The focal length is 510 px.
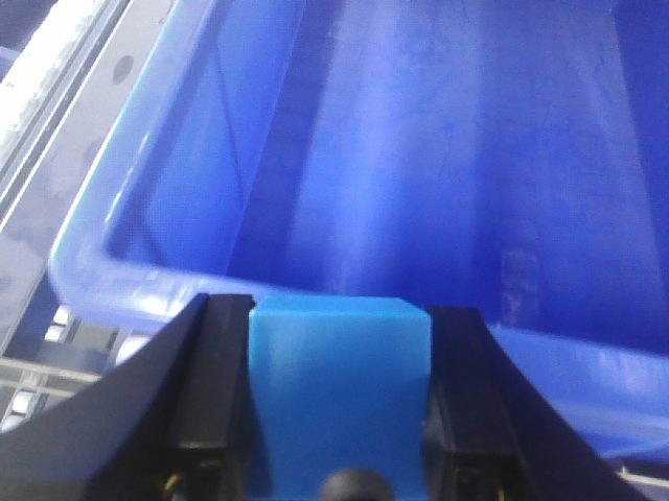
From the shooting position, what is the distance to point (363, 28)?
0.491 metres

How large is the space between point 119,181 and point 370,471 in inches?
5.46

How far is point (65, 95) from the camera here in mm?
409

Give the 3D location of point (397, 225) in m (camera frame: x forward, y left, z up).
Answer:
(0.381, -0.055, 0.000)

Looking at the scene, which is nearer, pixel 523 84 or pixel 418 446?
pixel 418 446

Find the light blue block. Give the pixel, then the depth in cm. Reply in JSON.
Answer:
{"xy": [341, 398], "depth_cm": 9.3}

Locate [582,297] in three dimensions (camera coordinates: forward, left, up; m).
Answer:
(0.366, -0.182, -0.050)

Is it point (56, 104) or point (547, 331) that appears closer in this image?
point (547, 331)

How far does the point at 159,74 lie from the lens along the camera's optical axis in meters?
0.213

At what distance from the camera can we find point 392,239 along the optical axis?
0.374m

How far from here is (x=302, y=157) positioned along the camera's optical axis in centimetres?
40.5

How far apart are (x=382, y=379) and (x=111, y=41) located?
17.02 inches

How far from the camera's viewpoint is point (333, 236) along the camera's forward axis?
14.58 inches

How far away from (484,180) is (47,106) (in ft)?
1.133

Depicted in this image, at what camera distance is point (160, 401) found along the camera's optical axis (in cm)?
7.6

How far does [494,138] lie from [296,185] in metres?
0.176

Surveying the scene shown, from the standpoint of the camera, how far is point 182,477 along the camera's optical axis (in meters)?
0.075

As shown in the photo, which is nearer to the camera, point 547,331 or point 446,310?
point 446,310
